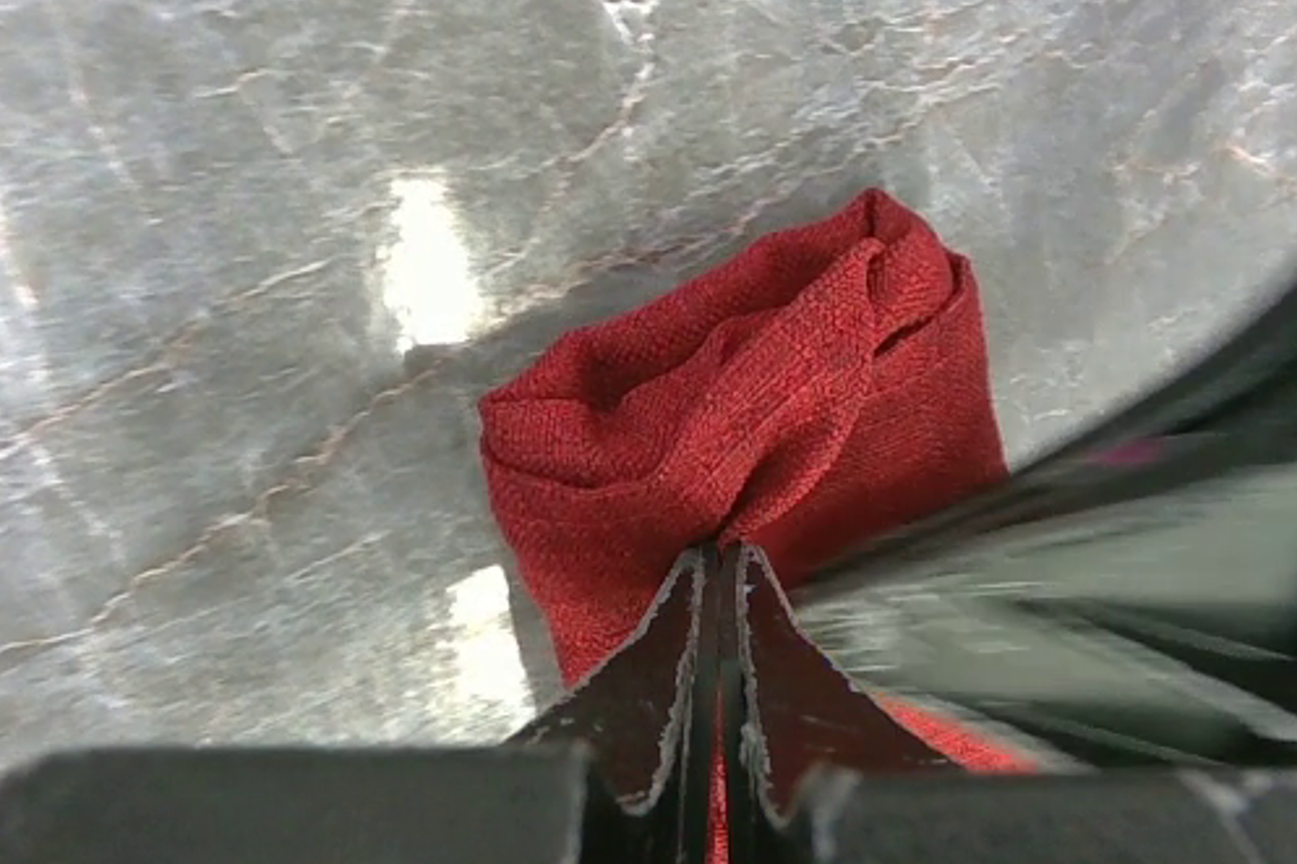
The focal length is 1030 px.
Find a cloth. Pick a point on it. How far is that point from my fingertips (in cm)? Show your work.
Where the fingertips would meet: pixel (721, 573), depth ≈ 14.9 cm
Cloth: pixel (797, 403), depth ≈ 14.1 cm
Ahead = object depth − fingertip depth = 14.1 − 14.9 = -0.8 cm
Right of the fingertips ≈ 1.1 cm
Down from the fingertips ≈ -2.4 cm
Total distance = √(ahead² + right² + down²) = √((-0.8)² + 1.1² + (-2.4)²) = 2.8 cm
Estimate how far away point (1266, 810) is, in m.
0.033
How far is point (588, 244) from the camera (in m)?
0.149
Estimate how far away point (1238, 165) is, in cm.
22.4
